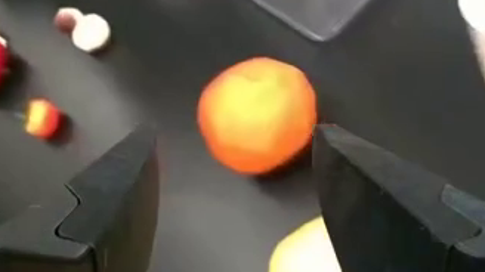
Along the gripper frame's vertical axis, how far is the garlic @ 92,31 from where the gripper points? Down 7.6 centimetres
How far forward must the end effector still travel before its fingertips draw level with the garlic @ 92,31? About 35.8 centimetres
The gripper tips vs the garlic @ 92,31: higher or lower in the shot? Lower
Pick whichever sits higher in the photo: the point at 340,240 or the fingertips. The fingertips
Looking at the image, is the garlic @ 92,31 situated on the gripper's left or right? Left
